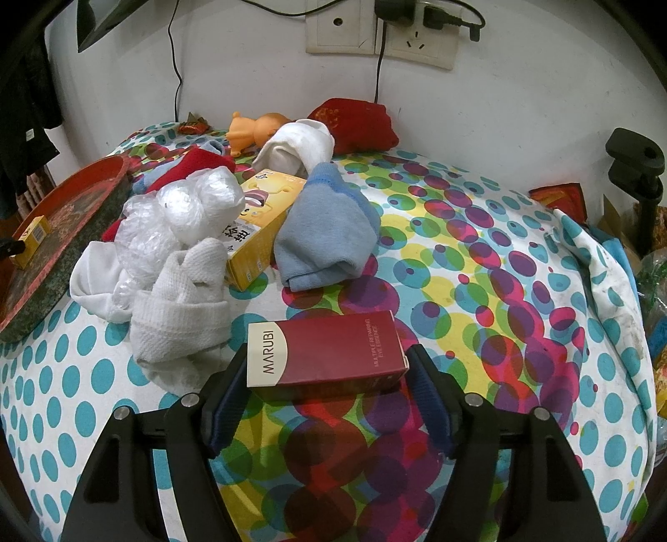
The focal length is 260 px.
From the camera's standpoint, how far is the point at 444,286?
0.151 meters

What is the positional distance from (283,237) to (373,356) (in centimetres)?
8.3

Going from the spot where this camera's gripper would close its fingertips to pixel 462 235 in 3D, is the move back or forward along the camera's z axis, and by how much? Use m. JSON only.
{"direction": "forward", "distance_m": 0.052}

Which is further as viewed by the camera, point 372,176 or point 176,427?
point 372,176

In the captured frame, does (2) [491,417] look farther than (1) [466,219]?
No

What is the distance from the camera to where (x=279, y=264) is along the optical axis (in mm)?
146

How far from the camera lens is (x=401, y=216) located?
0.633ft

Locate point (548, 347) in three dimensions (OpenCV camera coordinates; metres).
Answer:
(0.140, 0.042, 0.119)

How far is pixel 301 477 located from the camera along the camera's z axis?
0.087m

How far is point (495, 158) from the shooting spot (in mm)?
229

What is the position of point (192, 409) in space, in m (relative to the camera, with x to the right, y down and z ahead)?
(-0.045, 0.041, 0.067)

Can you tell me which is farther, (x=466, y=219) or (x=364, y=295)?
(x=466, y=219)

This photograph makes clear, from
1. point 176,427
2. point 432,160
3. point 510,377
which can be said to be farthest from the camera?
point 432,160

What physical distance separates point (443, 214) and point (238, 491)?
0.233 meters

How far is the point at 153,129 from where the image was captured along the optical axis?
332 millimetres

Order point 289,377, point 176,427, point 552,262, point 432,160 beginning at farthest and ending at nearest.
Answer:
point 432,160 → point 552,262 → point 289,377 → point 176,427

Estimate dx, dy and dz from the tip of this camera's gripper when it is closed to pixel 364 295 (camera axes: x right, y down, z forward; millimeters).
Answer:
(17, -29, 17)

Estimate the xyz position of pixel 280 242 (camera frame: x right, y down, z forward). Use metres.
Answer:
(-0.030, -0.023, 0.144)

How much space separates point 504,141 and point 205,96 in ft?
1.433

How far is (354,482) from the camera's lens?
0.280 ft

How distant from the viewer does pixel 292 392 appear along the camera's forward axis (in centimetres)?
9.6

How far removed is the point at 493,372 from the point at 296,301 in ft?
0.391

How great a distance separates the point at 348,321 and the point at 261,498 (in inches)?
3.53

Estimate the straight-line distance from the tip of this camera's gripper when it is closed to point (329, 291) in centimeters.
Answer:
3.7

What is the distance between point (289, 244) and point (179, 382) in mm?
91

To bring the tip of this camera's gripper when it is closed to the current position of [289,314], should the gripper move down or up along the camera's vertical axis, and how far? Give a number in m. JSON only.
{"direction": "up", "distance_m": 0.019}

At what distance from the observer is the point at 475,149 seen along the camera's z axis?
0.233m
